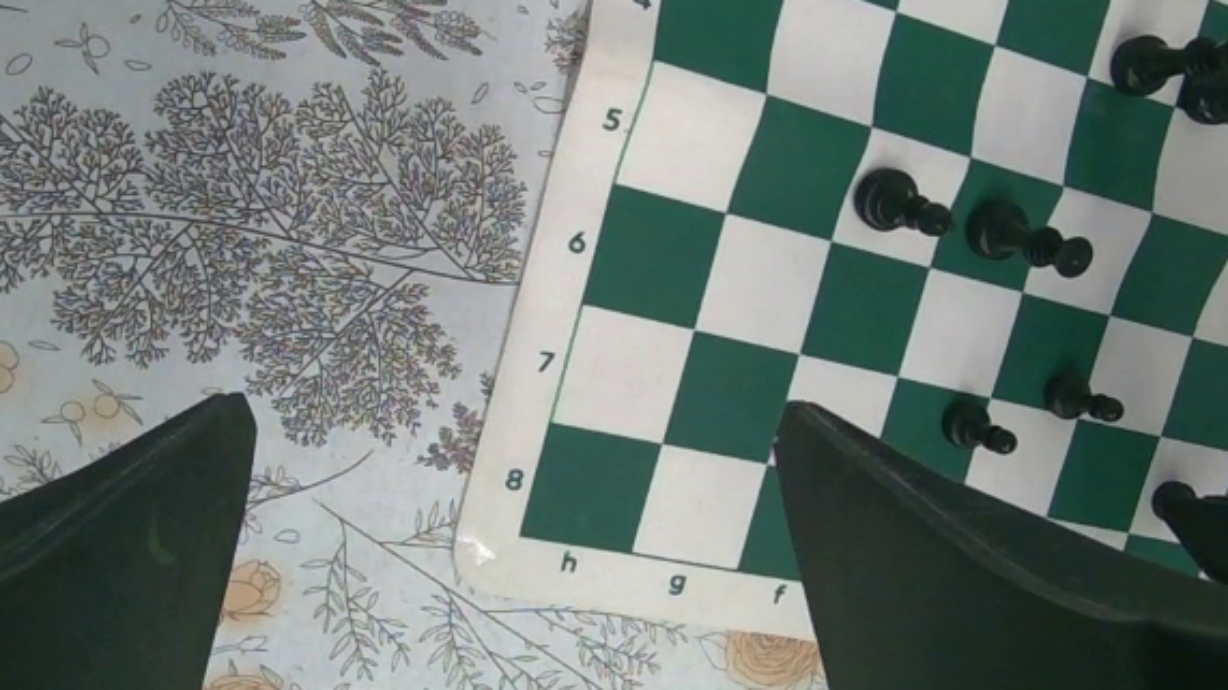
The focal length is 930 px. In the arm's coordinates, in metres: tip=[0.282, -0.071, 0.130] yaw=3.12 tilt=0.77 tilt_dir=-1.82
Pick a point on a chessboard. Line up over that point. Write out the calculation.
Chessboard: at (865, 16)
Going straight down, the gripper lands at: (432, 311)
Gap right in the image ≈ 0.132 m
Gap up in the image ≈ 0.089 m
Image right, in the arm's axes = (cos(yaw), sin(yaw)) = (cos(3.12), sin(3.12)) = (-1.000, 0.022)
Image up, in the arm's axes = (-sin(yaw), cos(yaw)) = (-0.022, -1.000)
Move = gap right × image right + gap up × image up = 0.132 × (-1.000, 0.022) + 0.089 × (-0.022, -1.000) = (-0.134, -0.086) m
Goal = tip + move = (0.282, -0.071) + (-0.134, -0.086) = (0.148, -0.157) m
Distance to move = √((-0.134)² + (-0.086)²) = 0.159 m
Lined up before moving (within 0.02 m)? 0.159 ≥ 0.02, so no
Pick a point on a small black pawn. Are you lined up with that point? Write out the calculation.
Small black pawn: at (1074, 403)
Going straight down, the gripper lands at: (432, 311)
Gap right in the image ≈ 0.215 m
Gap up in the image ≈ -0.035 m
Image right, in the arm's axes = (cos(yaw), sin(yaw)) = (cos(3.12), sin(3.12)) = (-1.000, 0.022)
Image up, in the arm's axes = (-sin(yaw), cos(yaw)) = (-0.022, -1.000)
Move = gap right × image right + gap up × image up = 0.215 × (-1.000, 0.022) + (-0.035) × (-0.022, -1.000) = (-0.214, 0.040) m
Goal = tip + move = (0.282, -0.071) + (-0.214, 0.040) = (0.068, -0.031) m
Distance to move = √((-0.214)² + 0.040²) = 0.218 m
Lined up (within 0.02 m)? 0.218 ≥ 0.02, so no
